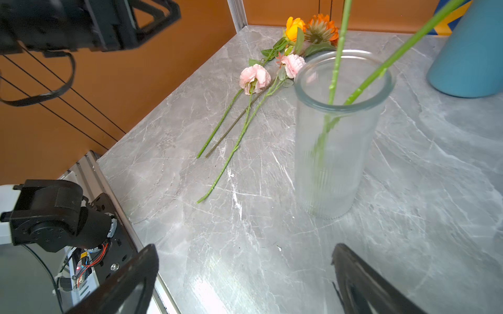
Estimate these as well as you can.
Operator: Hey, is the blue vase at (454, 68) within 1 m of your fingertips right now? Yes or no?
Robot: Yes.
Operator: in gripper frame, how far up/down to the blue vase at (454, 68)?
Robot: 0.072 m up.
